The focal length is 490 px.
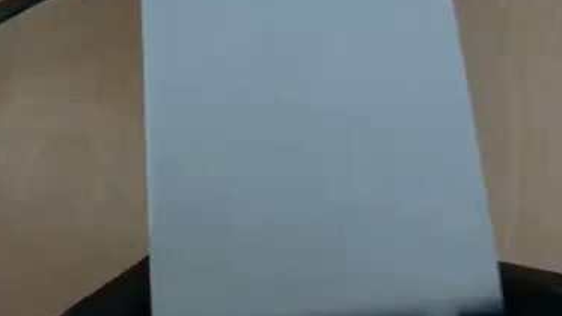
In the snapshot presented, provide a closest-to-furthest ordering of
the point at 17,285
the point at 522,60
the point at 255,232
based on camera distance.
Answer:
1. the point at 255,232
2. the point at 17,285
3. the point at 522,60

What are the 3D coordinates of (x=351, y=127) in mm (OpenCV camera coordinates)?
(11, -5, 75)

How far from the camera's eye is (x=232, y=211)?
0.07 meters

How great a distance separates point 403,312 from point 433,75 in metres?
0.04

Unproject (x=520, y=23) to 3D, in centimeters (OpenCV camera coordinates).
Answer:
(6.4, -3.6, 13.5)

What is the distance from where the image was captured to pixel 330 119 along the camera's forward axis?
75 mm

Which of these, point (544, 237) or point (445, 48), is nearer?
point (445, 48)

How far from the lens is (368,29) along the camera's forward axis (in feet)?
0.26

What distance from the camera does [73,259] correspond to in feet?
0.34

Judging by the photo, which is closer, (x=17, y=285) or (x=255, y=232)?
(x=255, y=232)

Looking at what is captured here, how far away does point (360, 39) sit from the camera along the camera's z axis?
78 mm

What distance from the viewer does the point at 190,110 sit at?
0.242 feet

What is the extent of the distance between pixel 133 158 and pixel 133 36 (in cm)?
3.1

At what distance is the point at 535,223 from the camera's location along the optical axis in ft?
0.40

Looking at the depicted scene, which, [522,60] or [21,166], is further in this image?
[522,60]

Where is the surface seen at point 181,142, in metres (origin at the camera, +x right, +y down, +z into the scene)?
(-0.015, -0.002, 0.073)

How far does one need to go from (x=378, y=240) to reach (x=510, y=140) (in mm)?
71

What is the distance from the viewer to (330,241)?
0.07 meters

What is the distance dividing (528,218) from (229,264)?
0.09 metres

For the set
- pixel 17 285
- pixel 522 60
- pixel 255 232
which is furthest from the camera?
pixel 522 60

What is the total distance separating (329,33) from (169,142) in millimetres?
30

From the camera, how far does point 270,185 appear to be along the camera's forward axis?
2.86 inches
